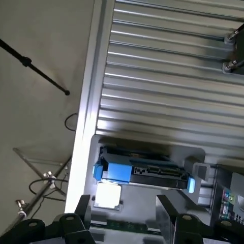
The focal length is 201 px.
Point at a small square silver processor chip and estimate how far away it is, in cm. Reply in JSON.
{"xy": [108, 195], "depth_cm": 35.8}
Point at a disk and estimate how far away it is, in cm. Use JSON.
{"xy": [144, 172], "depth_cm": 22.2}
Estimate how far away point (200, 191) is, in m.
0.38
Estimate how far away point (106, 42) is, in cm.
37.1
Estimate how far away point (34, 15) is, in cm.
120.5
